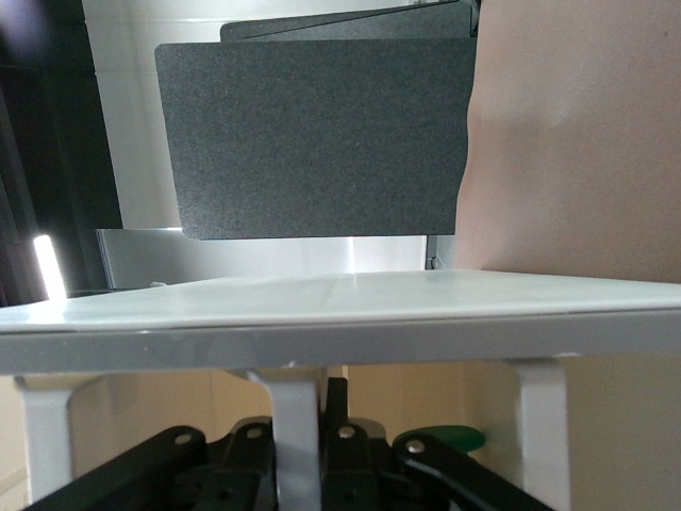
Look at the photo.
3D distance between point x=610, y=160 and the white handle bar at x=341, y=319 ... 8 inches
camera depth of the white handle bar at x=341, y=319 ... 4 inches
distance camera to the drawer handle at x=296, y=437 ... 4 inches
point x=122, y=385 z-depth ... 5 inches
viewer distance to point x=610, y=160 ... 9 inches
